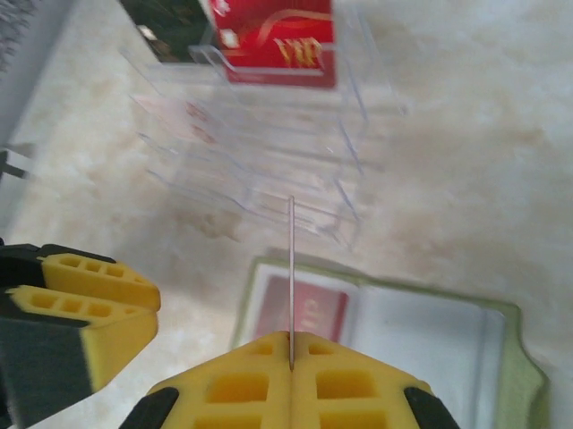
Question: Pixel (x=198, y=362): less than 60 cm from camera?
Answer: Yes

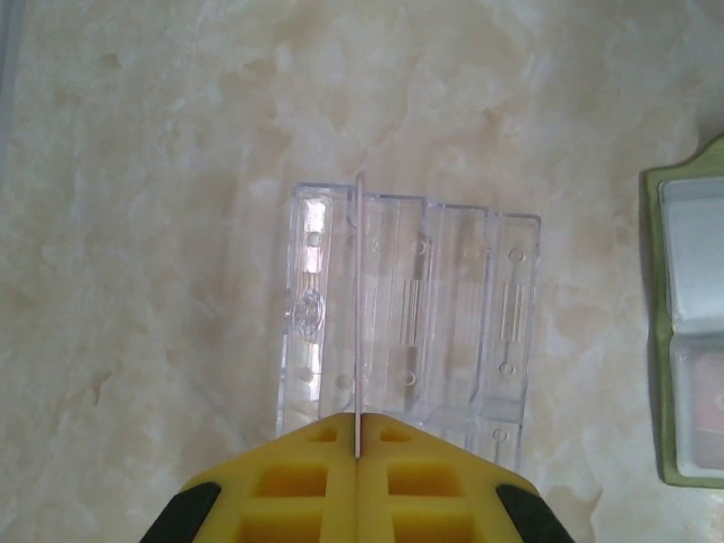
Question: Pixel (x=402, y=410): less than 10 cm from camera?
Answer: No

